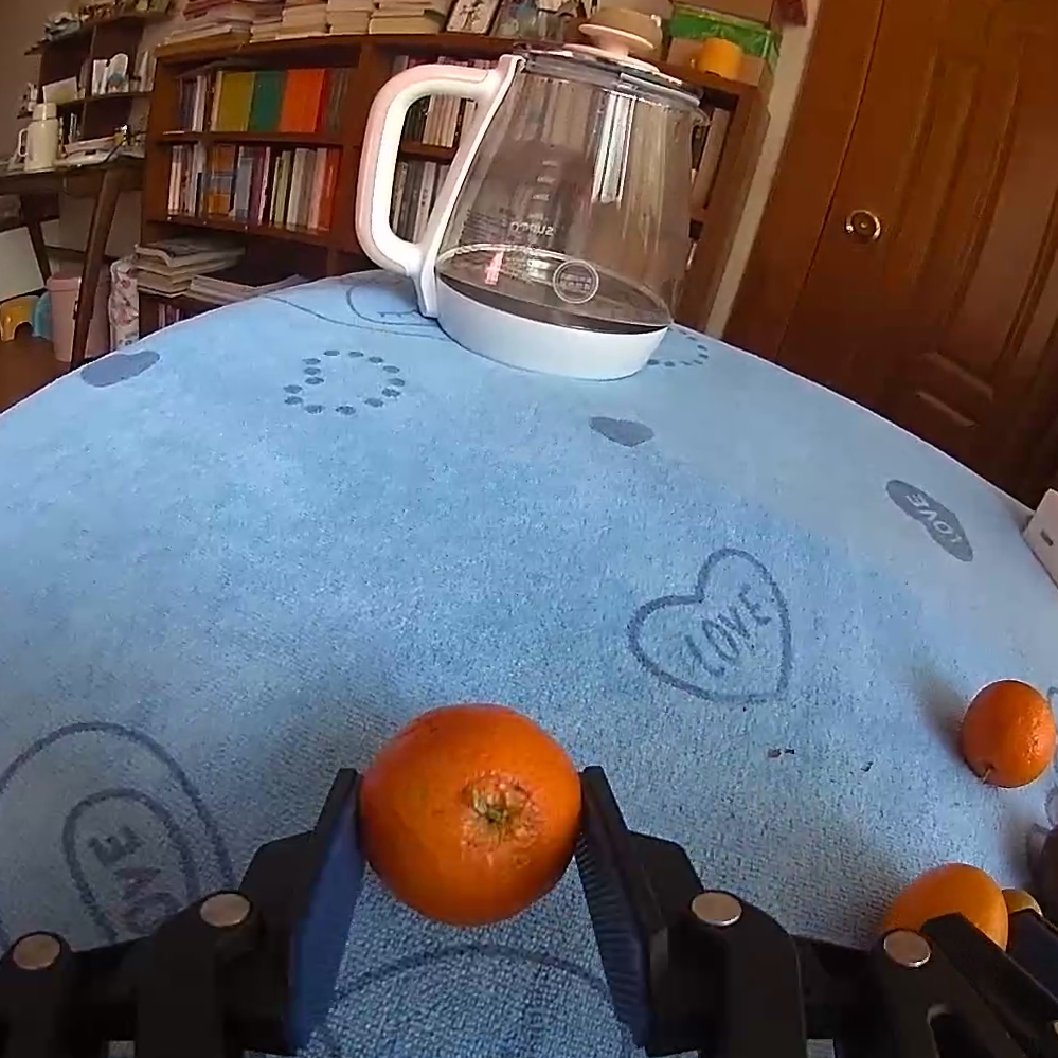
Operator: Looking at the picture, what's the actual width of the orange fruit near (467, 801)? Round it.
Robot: 4 cm
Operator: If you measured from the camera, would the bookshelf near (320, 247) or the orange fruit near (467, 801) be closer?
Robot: The orange fruit
